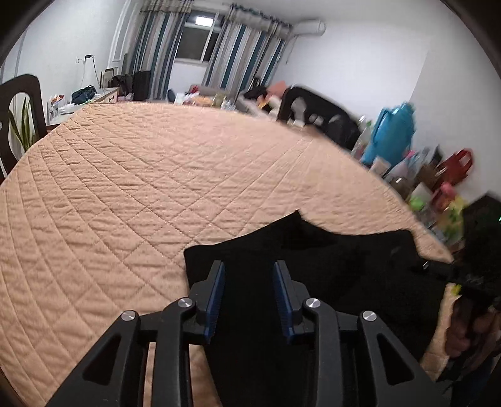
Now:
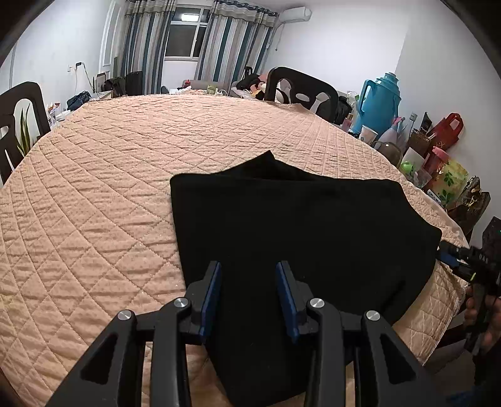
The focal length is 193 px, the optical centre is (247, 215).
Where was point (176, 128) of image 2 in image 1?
[185, 156]
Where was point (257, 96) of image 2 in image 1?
[263, 108]
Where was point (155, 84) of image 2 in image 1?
[162, 86]
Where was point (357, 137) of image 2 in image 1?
[369, 167]
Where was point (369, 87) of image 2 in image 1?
[385, 116]
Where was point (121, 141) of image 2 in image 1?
[120, 169]
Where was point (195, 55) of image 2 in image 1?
[205, 59]
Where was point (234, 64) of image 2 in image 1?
[243, 73]
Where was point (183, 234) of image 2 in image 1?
hidden
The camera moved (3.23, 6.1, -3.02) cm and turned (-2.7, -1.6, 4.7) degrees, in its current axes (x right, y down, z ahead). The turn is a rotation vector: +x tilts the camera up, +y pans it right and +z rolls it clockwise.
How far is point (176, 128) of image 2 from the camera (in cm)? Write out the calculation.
In image 1: (185, 156)
Lens distortion: too large to triangulate
Depth by eye ≈ 30.7 cm
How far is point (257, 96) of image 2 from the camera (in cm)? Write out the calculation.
In image 1: (263, 108)
Lens distortion: too large to triangulate
Depth by eye ≈ 251.4 cm
